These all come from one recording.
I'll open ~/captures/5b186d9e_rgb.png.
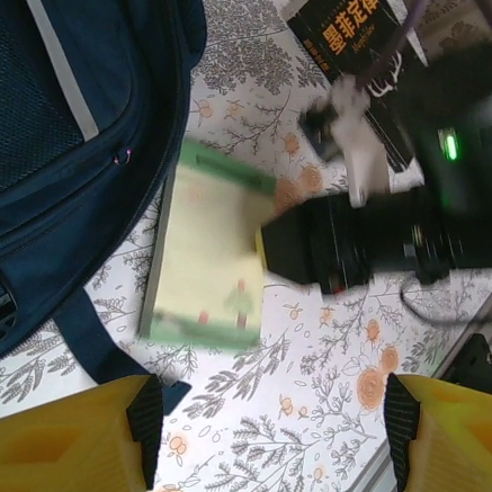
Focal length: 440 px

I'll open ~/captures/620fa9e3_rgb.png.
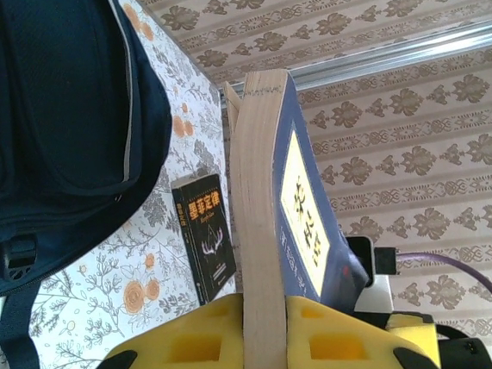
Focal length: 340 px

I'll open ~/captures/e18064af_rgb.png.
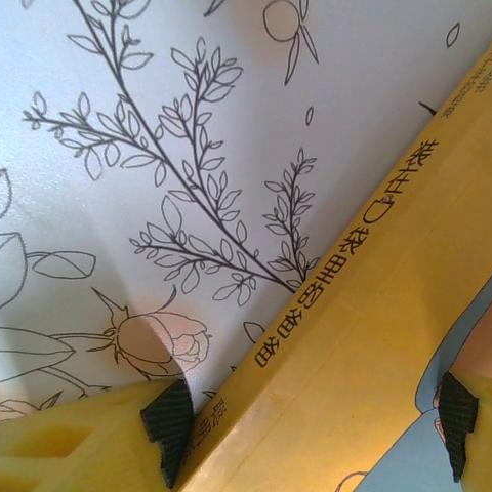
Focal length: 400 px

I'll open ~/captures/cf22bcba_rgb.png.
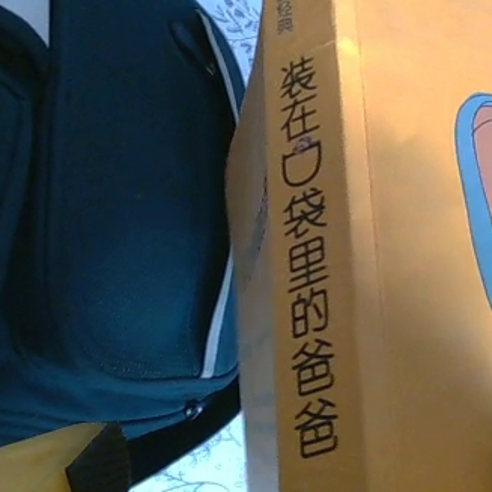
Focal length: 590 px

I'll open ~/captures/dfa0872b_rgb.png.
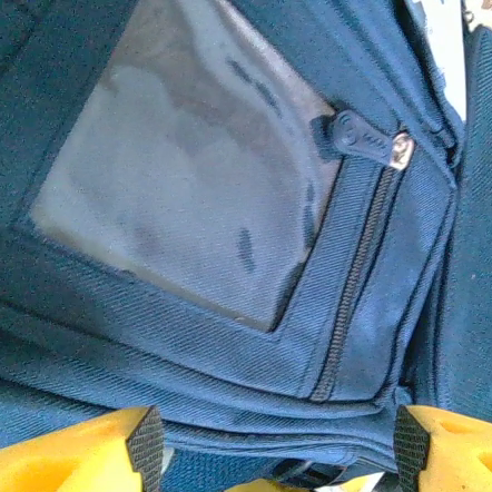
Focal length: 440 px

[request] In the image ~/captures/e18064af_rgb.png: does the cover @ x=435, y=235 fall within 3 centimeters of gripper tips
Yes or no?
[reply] no
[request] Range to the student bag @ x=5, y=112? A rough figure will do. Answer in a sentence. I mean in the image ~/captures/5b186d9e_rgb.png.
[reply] The range from the camera to the student bag @ x=5, y=112 is 18 centimeters.
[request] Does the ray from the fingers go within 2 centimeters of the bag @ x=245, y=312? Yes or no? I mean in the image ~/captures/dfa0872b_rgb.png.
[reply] yes
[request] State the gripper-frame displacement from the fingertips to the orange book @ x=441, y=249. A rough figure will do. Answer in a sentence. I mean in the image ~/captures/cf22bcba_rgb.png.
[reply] Expressed in the hand's own frame, the displacement to the orange book @ x=441, y=249 is 2 centimeters to the right, 3 centimeters up and 2 centimeters forward.
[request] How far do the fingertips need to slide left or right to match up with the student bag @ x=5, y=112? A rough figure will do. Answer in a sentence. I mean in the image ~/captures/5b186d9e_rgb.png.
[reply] The lateral shift required before the jaws line up with the student bag @ x=5, y=112 is 11 centimeters to the left.
